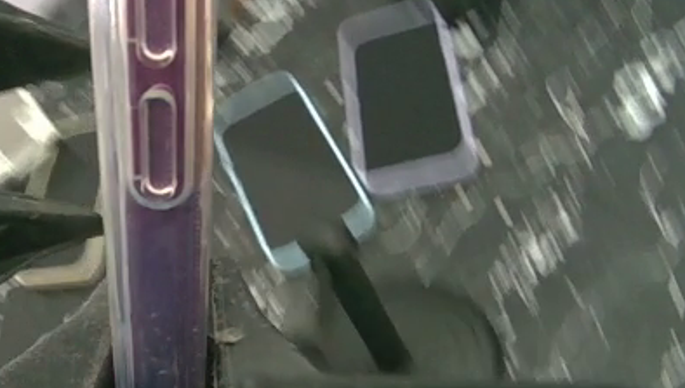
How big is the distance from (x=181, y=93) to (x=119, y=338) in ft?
0.11

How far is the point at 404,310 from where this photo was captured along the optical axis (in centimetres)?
46.0

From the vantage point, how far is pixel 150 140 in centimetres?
7.4

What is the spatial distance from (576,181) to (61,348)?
42.5 centimetres

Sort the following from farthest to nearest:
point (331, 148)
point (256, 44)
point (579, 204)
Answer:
point (256, 44) → point (331, 148) → point (579, 204)

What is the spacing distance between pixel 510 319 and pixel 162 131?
390 mm

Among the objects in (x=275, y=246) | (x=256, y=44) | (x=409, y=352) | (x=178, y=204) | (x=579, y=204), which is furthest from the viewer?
(x=256, y=44)

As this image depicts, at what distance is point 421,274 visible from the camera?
47.1cm

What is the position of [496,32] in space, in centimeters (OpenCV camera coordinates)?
(10.7, -11.6, 56.3)

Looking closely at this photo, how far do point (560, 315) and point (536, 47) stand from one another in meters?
0.20

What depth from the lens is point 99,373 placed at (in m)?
0.08

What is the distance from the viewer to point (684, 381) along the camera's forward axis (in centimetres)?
40.1

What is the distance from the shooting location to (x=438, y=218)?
48.9cm

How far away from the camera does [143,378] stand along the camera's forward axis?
9.0 cm

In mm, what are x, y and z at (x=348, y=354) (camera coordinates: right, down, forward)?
(2, 94, 450)

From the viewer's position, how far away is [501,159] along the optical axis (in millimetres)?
503

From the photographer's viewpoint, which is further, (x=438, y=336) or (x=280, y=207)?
(x=280, y=207)

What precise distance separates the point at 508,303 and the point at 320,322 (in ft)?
0.36

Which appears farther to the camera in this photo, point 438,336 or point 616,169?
point 616,169

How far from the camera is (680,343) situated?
1.352 feet

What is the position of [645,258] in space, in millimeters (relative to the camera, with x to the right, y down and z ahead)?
(162, 35, 442)

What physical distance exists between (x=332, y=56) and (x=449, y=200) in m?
0.17

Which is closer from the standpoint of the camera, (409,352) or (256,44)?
(409,352)
